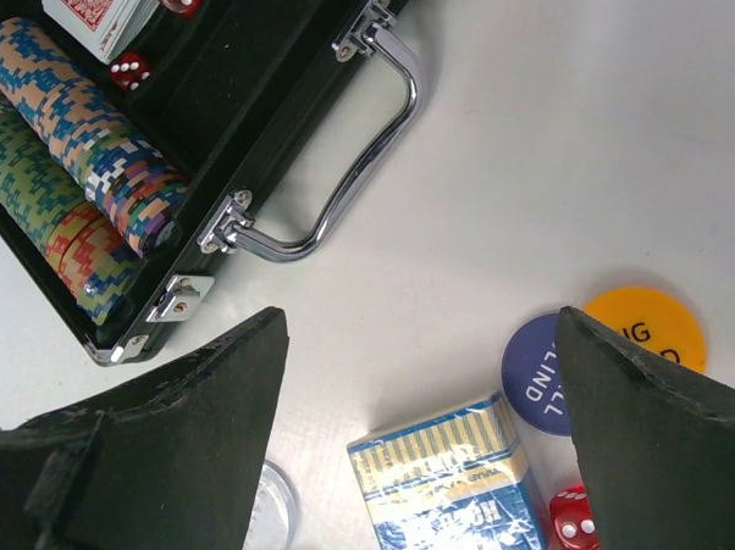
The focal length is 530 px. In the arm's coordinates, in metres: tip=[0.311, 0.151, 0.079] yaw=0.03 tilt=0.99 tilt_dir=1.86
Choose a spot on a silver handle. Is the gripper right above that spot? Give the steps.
Silver handle: pixel (230, 233)
Where the gripper would land: (489, 305)
Offset right in the image ≈ -0.108 m
Offset up in the image ≈ 0.030 m
Image right, in the arm's axes = (cos(yaw), sin(yaw)) = (cos(0.03), sin(0.03)) = (1.000, 0.030)
Image up, in the arm's axes = (-sin(yaw), cos(yaw)) = (-0.030, 1.000)
Move = offset right * image right + offset up * image up = -0.108 * (1.000, 0.030) + 0.030 * (-0.030, 1.000) = (-0.109, 0.027) m
New position = tip + move = (0.311, 0.151) + (-0.109, 0.027) = (0.202, 0.178) m
Distance to move = sqrt((-0.109)^2 + 0.027^2) = 0.112 m
Lined up (within 0.02 m)? 0.112 >= 0.02, so no
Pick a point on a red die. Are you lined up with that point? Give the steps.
Red die: pixel (568, 507)
Where the gripper would land: (489, 305)
Offset right in the image ≈ 0.033 m
Offset up in the image ≈ -0.073 m
Image right, in the arm's axes = (cos(yaw), sin(yaw)) = (cos(0.03), sin(0.03)) = (1.000, 0.030)
Image up, in the arm's axes = (-sin(yaw), cos(yaw)) = (-0.030, 1.000)
Move = offset right * image right + offset up * image up = 0.033 * (1.000, 0.030) + (-0.073) * (-0.030, 1.000) = (0.035, -0.072) m
New position = tip + move = (0.311, 0.151) + (0.035, -0.072) = (0.346, 0.079) m
Distance to move = sqrt(0.035^2 + (-0.072)^2) = 0.080 m
Lined up (within 0.02 m)? 0.080 >= 0.02, so no
